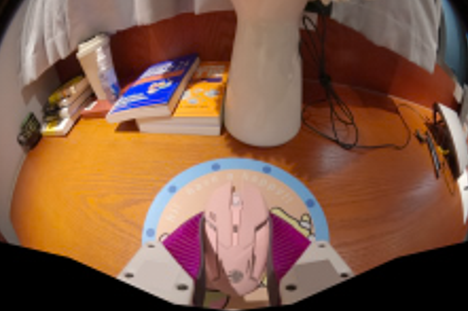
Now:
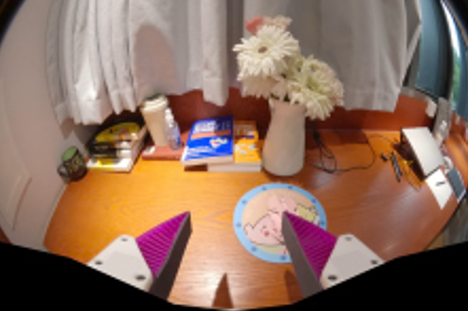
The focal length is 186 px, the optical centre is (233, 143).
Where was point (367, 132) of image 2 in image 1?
[395, 99]
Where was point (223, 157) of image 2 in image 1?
[155, 107]
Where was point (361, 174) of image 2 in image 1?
[393, 158]
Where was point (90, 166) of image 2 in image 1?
[42, 131]
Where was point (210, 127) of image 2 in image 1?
[162, 70]
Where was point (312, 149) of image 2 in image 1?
[318, 105]
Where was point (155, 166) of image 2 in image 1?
[90, 125]
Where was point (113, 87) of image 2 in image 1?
[48, 37]
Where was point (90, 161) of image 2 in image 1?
[43, 126]
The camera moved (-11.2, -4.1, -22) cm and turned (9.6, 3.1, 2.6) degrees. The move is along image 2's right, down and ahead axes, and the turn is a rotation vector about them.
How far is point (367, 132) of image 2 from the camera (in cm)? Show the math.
Same point in image 1: (395, 99)
Lens distortion: too large to triangulate
Estimated depth ≈ 65.2 cm
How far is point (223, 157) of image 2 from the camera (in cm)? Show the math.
Same point in image 1: (155, 107)
Lens distortion: too large to triangulate
Estimated depth ≈ 48.5 cm
